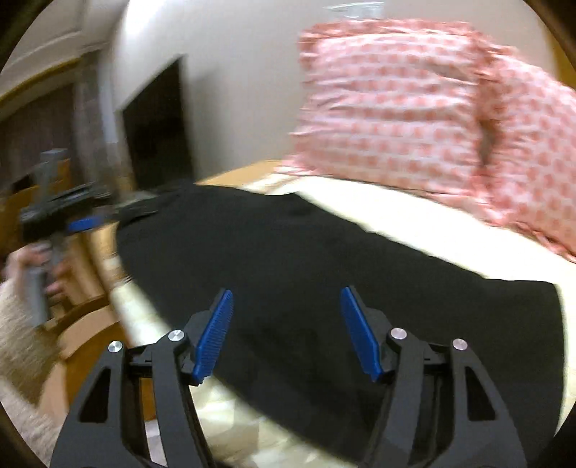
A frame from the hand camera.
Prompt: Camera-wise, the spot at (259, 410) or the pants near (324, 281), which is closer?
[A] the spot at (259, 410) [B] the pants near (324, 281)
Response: A

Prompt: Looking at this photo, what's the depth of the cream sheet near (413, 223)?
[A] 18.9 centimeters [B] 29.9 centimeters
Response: B

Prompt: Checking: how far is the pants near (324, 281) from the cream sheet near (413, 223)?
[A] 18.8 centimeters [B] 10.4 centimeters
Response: A

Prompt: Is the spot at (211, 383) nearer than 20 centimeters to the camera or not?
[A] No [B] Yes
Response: B

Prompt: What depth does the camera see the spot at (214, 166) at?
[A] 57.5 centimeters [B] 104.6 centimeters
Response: B

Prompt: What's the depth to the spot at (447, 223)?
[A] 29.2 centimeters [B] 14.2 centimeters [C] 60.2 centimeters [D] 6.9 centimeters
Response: A

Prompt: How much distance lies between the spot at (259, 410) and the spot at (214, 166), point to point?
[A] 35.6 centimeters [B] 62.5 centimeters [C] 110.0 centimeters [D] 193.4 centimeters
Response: C

